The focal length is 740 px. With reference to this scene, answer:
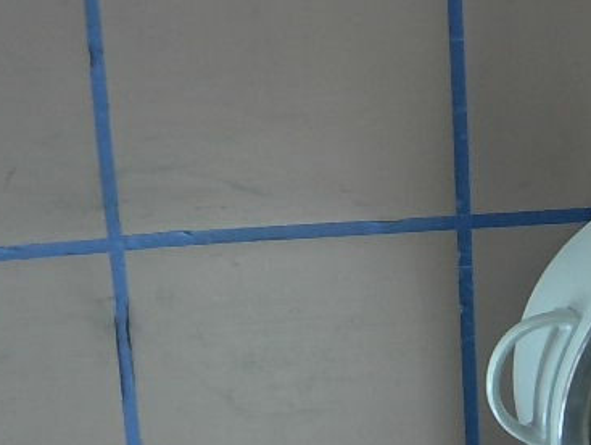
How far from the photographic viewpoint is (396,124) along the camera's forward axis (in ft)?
1.621

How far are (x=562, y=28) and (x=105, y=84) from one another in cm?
30.7

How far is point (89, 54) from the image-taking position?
51.2cm

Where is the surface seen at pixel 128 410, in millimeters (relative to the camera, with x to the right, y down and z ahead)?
(-119, 134, 547)

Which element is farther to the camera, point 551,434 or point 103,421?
point 103,421

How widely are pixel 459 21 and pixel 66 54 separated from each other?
0.265m

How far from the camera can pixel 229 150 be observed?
51.0cm

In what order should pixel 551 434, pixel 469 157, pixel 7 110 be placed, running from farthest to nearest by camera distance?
pixel 7 110 > pixel 469 157 > pixel 551 434

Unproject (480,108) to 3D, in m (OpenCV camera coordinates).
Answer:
(0.123, -0.075, 0.486)

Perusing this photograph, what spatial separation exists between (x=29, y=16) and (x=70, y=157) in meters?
0.098

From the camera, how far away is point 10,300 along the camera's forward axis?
1.788 feet

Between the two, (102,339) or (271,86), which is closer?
(271,86)

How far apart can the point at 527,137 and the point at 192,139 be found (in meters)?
0.226

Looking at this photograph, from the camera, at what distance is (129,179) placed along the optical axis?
522mm

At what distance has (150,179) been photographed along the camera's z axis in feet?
1.706

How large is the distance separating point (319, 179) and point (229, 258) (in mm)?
84

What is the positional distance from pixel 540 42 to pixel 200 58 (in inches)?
8.87

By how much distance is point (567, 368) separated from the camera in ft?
1.227

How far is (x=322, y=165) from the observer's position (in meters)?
0.504

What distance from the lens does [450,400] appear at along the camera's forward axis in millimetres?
517

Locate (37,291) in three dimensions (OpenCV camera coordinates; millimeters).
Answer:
(-182, 48, 541)

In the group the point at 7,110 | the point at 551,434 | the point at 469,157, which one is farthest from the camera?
the point at 7,110
